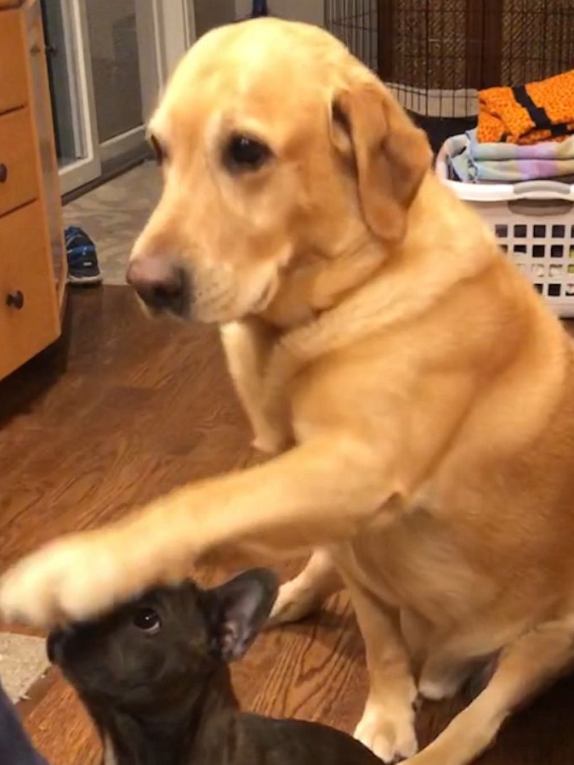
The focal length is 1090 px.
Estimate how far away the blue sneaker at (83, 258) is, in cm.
306.8
